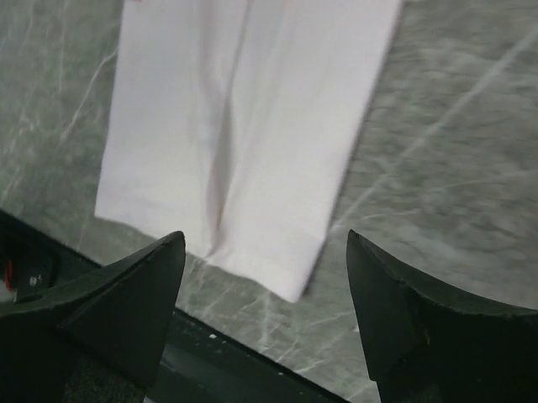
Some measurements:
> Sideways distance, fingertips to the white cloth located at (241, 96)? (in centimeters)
left 2.7 cm
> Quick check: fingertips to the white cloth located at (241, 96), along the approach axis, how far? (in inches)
about 7.1 in
